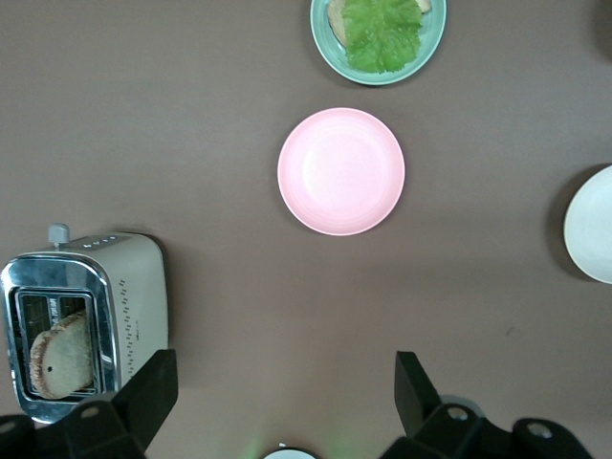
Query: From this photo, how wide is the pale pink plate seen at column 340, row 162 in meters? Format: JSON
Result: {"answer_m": 0.203}
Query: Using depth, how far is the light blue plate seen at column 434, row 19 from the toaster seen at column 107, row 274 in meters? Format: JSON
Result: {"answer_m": 0.590}
